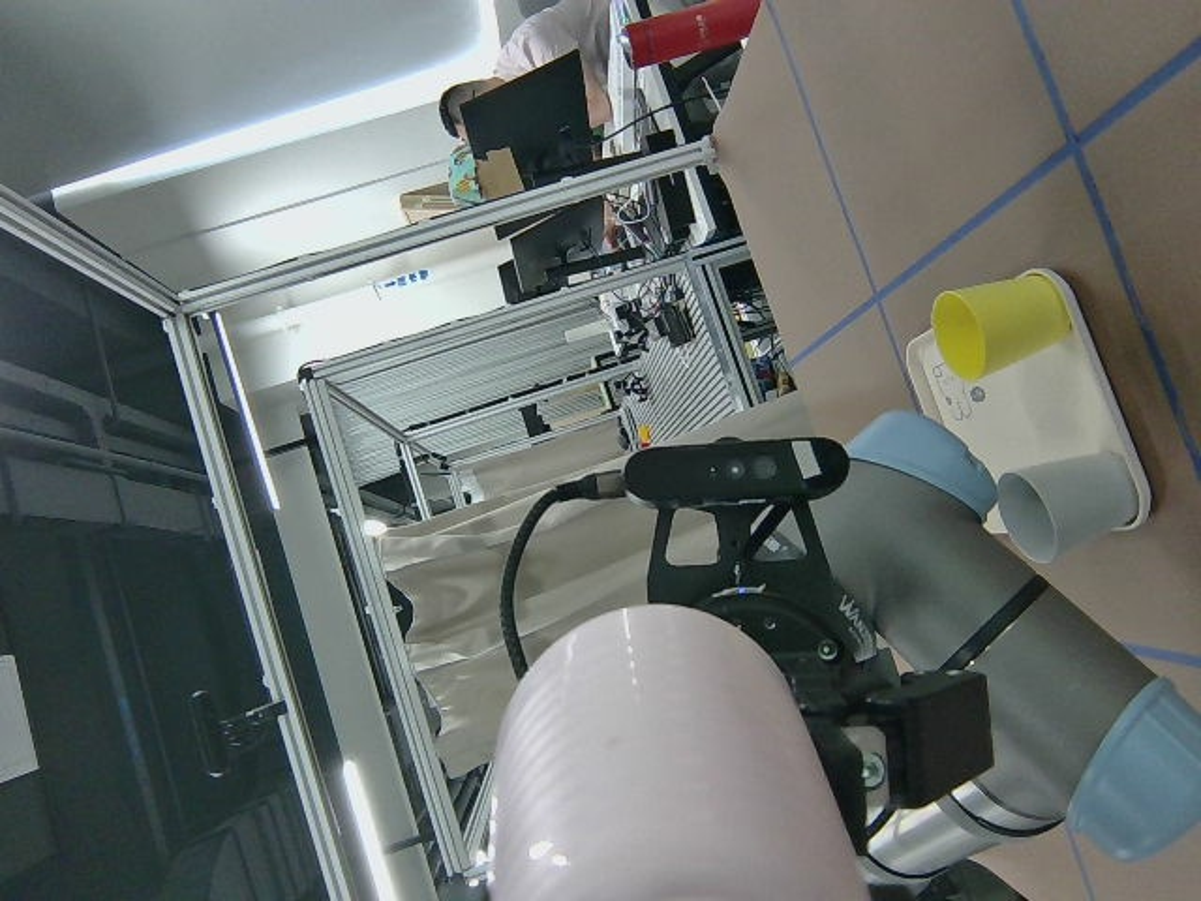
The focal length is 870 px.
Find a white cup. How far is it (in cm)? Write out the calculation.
Location: (1057, 505)
Edge pixels: (1049, 462), (1087, 540)
Apparent size = √((1087 - 1049)² + (540 - 462)²) = 87 px
Physical size ≈ 6.5 cm
Depth = focal length × physical size / apparent size = 870 × 6.5 / 87 = 65.0 cm
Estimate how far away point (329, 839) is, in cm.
133.9
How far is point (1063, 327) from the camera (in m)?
0.684
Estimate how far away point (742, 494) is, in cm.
35.1
